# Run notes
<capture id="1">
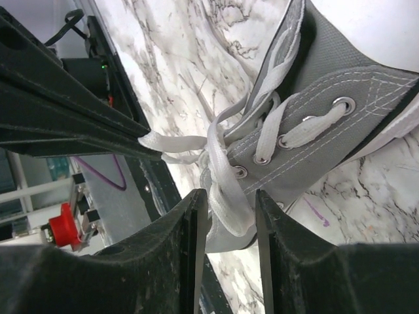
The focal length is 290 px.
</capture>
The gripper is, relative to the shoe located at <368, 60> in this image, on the left.
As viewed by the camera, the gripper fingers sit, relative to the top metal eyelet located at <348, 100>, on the left.
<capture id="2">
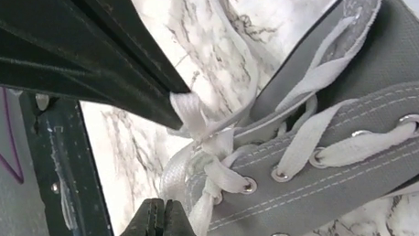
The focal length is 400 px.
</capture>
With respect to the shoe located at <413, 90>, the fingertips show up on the left side of the frame.
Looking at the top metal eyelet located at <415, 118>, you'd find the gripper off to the left in this shot.
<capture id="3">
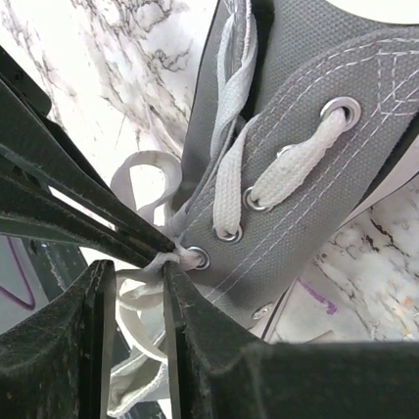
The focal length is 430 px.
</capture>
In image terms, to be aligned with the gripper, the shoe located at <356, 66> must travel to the left.
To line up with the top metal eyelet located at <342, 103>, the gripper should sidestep right.
